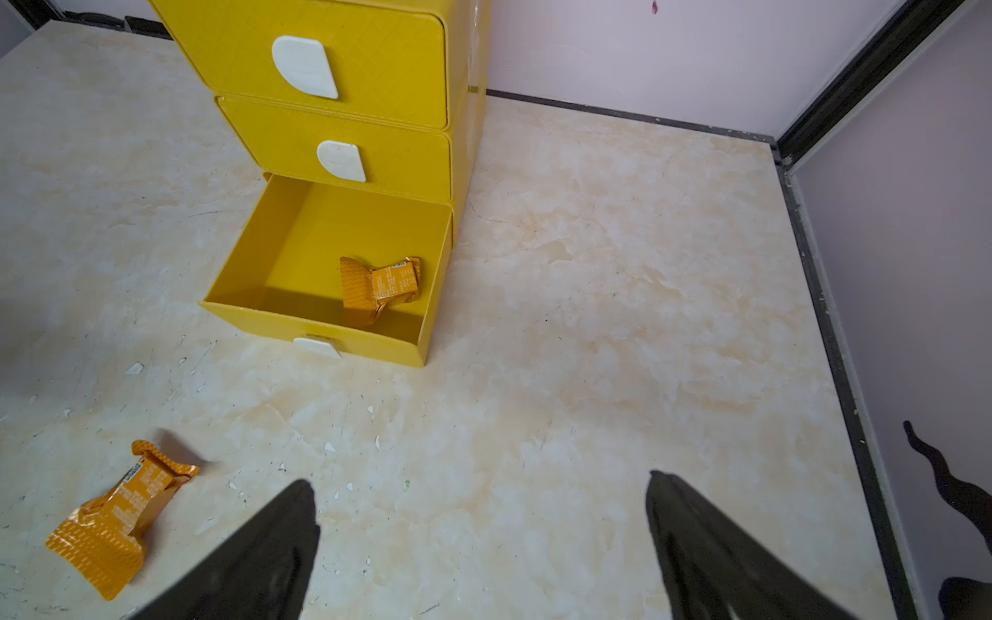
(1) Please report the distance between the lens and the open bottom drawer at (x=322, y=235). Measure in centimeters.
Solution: 39.1 centimeters
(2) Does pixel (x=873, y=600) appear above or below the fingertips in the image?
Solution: below
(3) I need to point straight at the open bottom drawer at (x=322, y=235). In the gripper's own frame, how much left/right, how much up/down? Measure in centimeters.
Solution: left: 18.5 centimeters, down: 2.8 centimeters
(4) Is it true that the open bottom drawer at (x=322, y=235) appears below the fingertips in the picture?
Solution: no
